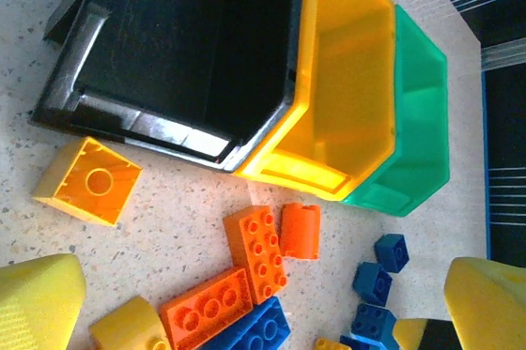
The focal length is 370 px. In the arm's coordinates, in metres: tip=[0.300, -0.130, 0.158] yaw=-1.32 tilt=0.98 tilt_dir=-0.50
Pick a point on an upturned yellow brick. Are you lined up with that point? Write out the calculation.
Upturned yellow brick: at (87, 181)
Going straight down, the gripper lands at: (69, 238)
Offset right in the picture: about -0.006 m, after correcting for the viewing angle (in raw pixels, the point is right of the landing spot)
Offset up in the picture: about 0.029 m
Picture right, in the arm's axes = (cos(yaw), sin(yaw)) = (cos(-1.32), sin(-1.32)) = (0.248, -0.969)
Picture up, in the arm's axes = (-sin(yaw), cos(yaw)) = (0.969, 0.248)
Move = offset right * picture right + offset up * picture up = -0.006 * (0.248, -0.969) + 0.029 * (0.969, 0.248) = (0.027, 0.013) m
Goal = tip + move = (0.300, -0.130) + (0.027, 0.013) = (0.327, -0.117) m
Distance to move = sqrt(0.027^2 + 0.013^2) = 0.030 m
Lined up (within 0.02 m)? 0.030 >= 0.02, so no
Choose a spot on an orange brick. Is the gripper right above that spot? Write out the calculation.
Orange brick: at (256, 251)
Going straight down, the gripper lands at: (69, 238)
Offset right in the picture: about 0.119 m
Offset up in the picture: about -0.013 m
Picture right, in the arm's axes = (cos(yaw), sin(yaw)) = (cos(-1.32), sin(-1.32)) = (0.248, -0.969)
Picture up, in the arm's axes = (-sin(yaw), cos(yaw)) = (0.969, 0.248)
Move = offset right * picture right + offset up * picture up = 0.119 * (0.248, -0.969) + (-0.013) * (0.969, 0.248) = (0.017, -0.119) m
Goal = tip + move = (0.300, -0.130) + (0.017, -0.119) = (0.317, -0.249) m
Distance to move = sqrt(0.017^2 + (-0.119)^2) = 0.120 m
Lined up (within 0.02 m)? 0.120 >= 0.02, so no
